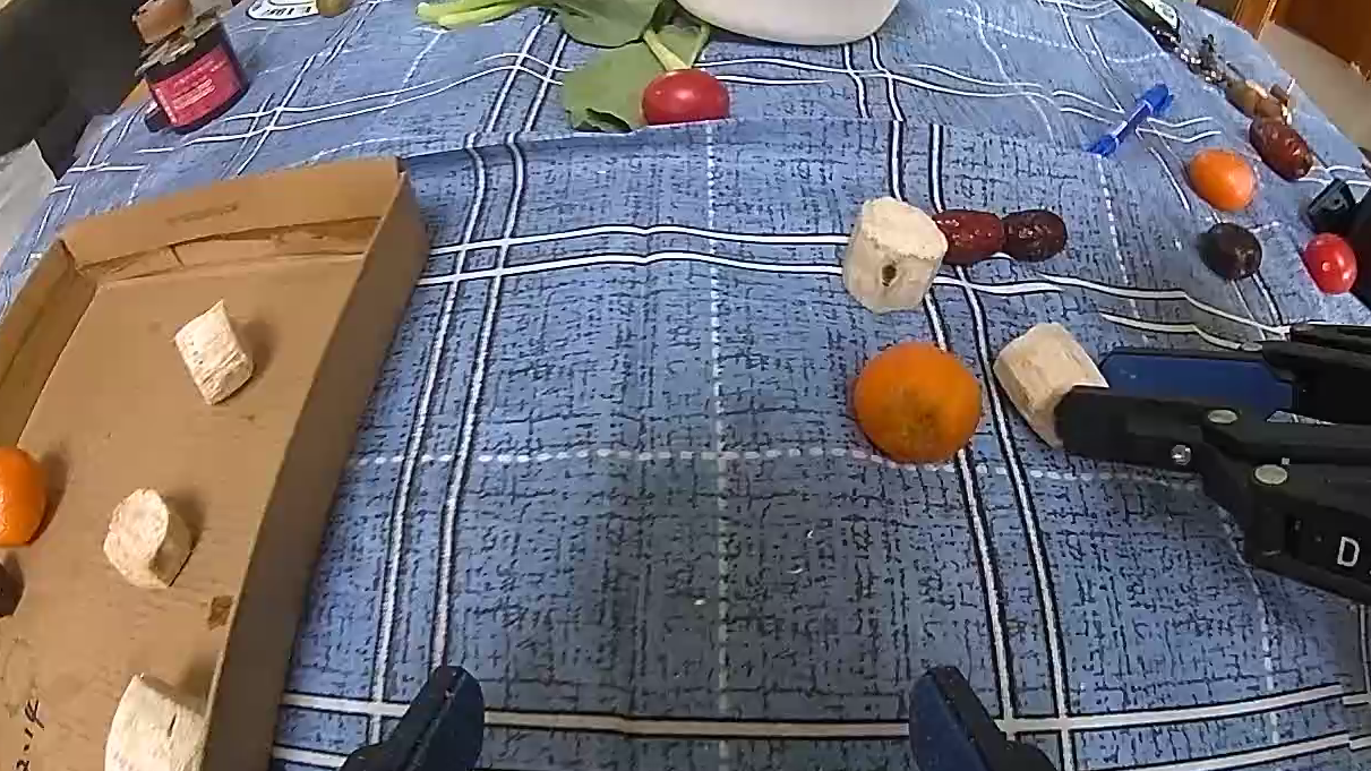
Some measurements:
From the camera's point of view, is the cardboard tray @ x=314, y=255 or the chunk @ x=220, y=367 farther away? the cardboard tray
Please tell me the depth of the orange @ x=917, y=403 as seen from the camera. roughly 166 mm
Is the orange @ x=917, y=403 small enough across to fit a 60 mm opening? yep
